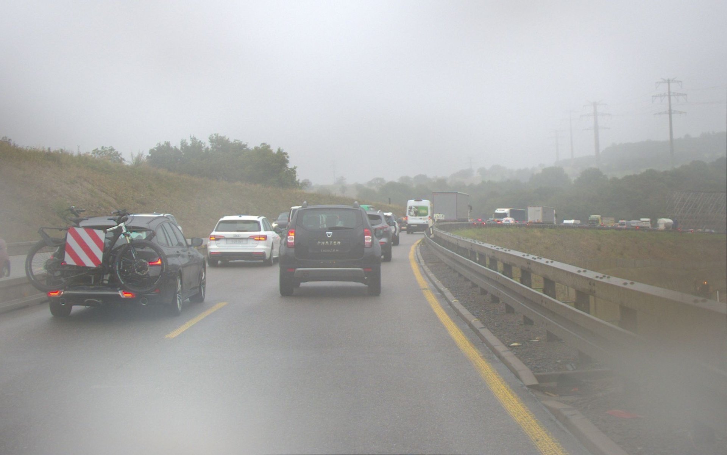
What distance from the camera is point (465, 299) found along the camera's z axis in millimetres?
20992

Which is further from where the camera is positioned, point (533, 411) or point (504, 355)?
point (504, 355)

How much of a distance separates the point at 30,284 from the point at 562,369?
773cm

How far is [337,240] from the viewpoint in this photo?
22.1 metres

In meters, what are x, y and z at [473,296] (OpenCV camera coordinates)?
(1.90, 1.22, 21.85)

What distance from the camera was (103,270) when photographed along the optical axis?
1661 centimetres

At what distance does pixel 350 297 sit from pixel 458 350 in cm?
826

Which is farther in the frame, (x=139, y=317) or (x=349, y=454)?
(x=139, y=317)

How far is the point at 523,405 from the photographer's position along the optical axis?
10103 millimetres

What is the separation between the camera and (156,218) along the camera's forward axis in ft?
62.1

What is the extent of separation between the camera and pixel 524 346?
13.7 meters

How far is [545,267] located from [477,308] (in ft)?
16.4

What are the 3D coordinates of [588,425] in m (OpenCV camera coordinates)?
(1.53, 1.35, 8.68)

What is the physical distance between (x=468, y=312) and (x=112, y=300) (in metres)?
5.18

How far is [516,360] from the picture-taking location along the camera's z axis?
1252cm

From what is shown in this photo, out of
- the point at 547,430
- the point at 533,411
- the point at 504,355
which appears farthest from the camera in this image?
the point at 504,355

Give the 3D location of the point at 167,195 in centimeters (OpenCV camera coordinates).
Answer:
(-251, -36, 1680)

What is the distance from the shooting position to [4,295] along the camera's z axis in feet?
61.7

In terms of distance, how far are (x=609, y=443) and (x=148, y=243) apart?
9737 millimetres

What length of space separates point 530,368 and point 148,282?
6565mm

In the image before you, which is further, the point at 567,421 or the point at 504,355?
the point at 504,355

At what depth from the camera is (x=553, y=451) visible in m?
8.18

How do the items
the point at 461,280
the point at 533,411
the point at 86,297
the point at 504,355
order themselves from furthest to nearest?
1. the point at 461,280
2. the point at 86,297
3. the point at 504,355
4. the point at 533,411
